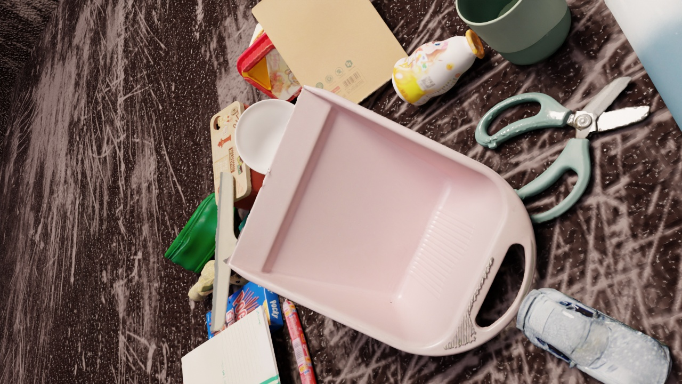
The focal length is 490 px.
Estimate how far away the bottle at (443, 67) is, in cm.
58.8
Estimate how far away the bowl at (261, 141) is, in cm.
77.3
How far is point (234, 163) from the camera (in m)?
0.794
